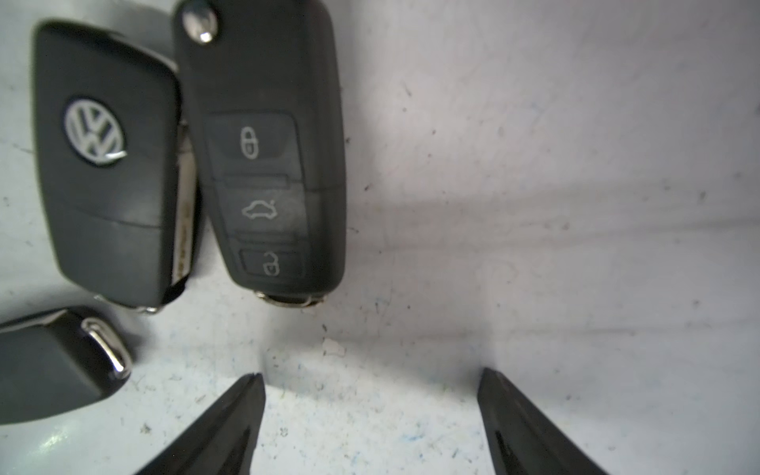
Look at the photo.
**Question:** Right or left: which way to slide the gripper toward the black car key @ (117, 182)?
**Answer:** left

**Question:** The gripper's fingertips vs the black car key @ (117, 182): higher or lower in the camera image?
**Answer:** lower

